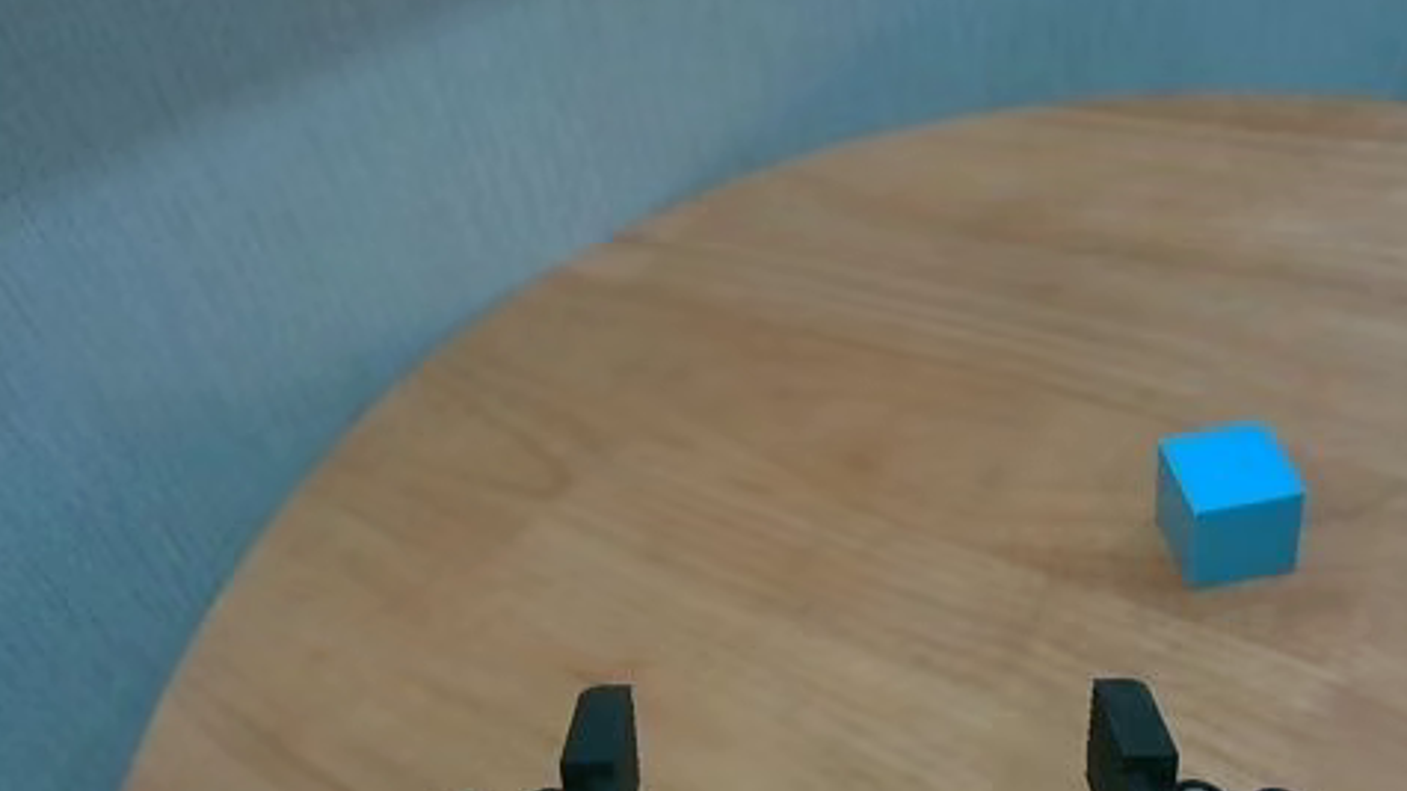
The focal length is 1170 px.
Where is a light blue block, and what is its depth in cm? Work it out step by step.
Location: (1233, 490)
Opposite edges: (1217, 426), (1244, 578)
Size in pixels = √((1244 − 1217)² + (578 − 426)²) = 154 px
Real size ≈ 4.2 cm
Depth = focal length × real size / size in pixels = 1170 × 4.2 / 154 = 31.9 cm
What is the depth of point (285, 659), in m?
0.36
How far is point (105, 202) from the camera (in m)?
0.39
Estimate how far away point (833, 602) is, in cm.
34.1
